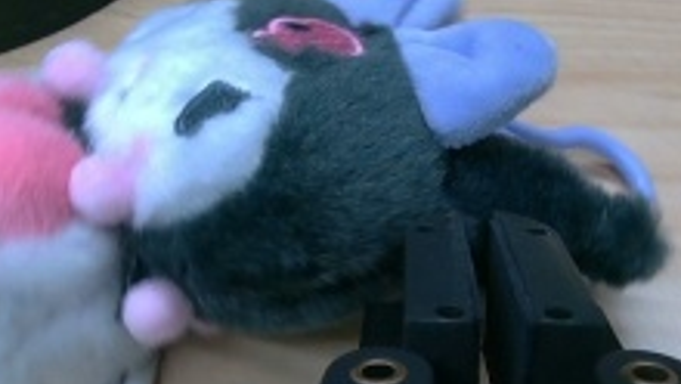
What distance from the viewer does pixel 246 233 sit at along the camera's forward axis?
0.10 m

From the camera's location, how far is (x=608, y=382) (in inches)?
2.53

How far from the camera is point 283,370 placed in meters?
0.13

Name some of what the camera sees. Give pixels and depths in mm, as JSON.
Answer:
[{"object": "plush toy", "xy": [230, 184], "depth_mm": 109}]

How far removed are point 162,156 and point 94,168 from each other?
10mm

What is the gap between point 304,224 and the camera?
96mm

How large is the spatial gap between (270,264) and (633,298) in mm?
73

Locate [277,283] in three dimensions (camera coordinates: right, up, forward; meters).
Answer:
(-0.009, -0.013, 0.096)

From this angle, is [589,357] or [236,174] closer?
[589,357]

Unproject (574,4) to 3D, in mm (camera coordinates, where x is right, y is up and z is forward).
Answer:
(64, 51, 180)

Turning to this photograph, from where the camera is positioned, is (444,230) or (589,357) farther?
(444,230)

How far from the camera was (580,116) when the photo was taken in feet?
0.51

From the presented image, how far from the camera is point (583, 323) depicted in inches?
2.75

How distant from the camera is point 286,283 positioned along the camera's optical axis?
96 mm

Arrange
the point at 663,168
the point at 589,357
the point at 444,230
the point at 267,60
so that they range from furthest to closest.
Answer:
the point at 663,168
the point at 267,60
the point at 444,230
the point at 589,357

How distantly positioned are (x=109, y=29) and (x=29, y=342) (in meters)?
0.12

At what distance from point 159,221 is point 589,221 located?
0.225 feet

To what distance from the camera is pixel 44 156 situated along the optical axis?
0.355 ft
